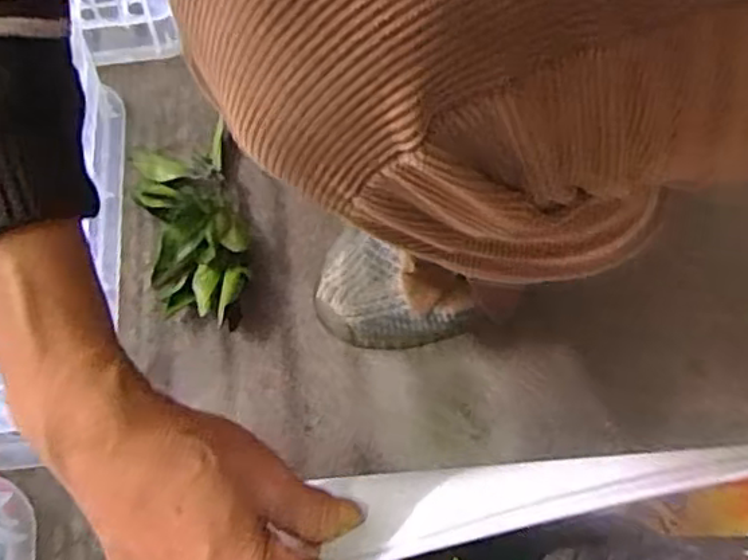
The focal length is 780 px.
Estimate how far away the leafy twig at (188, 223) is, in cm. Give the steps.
Endpoints: (219, 120), (232, 329)
Real size ~ 14.4 cm
Size in the image = sqrt((232 - 219)**2 + (329 - 120)**2) = 209 px
Distance = focal length * real size / size in the image = 780 * 14.4 / 209 = 53.7 cm
